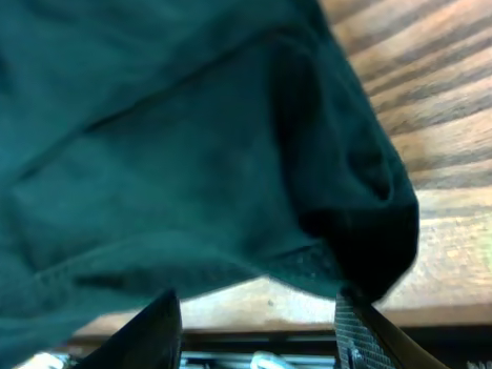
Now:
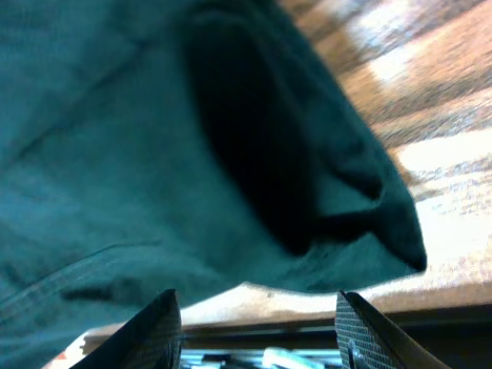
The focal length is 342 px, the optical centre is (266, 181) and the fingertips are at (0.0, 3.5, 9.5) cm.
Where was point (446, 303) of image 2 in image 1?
[421, 321]
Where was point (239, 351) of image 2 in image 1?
[225, 356]
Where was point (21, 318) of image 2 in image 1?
[31, 299]
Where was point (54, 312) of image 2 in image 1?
[63, 297]
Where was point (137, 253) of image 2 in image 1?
[158, 243]
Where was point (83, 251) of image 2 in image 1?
[104, 238]
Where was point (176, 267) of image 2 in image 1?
[192, 258]
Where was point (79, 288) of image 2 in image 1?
[91, 274]
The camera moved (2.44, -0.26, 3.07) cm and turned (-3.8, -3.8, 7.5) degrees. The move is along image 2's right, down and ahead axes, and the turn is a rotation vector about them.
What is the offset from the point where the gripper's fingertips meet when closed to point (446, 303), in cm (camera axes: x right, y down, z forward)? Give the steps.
In image 1: (421, 321)
Lens distortion: small
With the camera's turn undone = (421, 321) rotated by (3.8, 3.8, -7.5) degrees = (461, 277)
Disparity in y = 277 - 303 = -26 px
Pixels from centre = 277 - 181 = 96 px
Depth = (focal length * move down - pixels from centre * move ahead) / disparity = (342 * (-0.26) - 96 * 3.07) / (-26) = (-88.92 - 294.72) / (-26) = -383.64 / (-26) = 14.8 cm
Right of the camera = (x - centre x) * depth / focal length = (446 - 266) * 14.8 / 342 = 7.8 cm
Down from the camera = (y - centre y) * depth / focal length = (303 - 181) * 14.8 / 342 = 5.3 cm
Offset = (right, down, depth) - fingertips = (7.8, 5.3, 14.8) - (0.0, 3.5, 9.5) = (7.8, 1.8, 5.3) cm
Between the fingers? no
